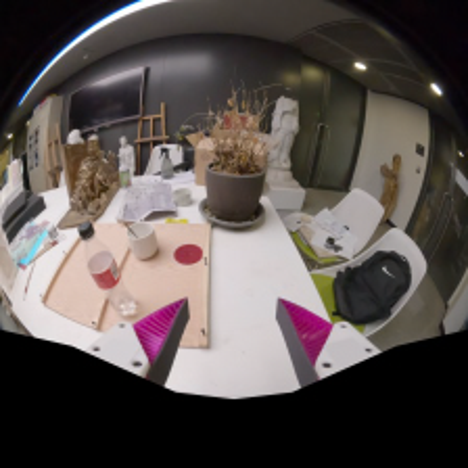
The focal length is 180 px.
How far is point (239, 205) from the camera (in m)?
0.644
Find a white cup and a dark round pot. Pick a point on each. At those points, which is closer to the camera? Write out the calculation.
White cup: at (143, 245), depth ≈ 46.7 cm
Dark round pot: at (230, 197), depth ≈ 62.0 cm
Compare the depths: 46.7 < 62.0
Answer: white cup
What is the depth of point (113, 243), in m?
0.550
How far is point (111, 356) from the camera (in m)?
0.056
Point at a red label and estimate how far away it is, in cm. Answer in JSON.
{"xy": [105, 281], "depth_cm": 26.5}
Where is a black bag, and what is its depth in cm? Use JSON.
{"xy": [366, 293], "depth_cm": 64.9}
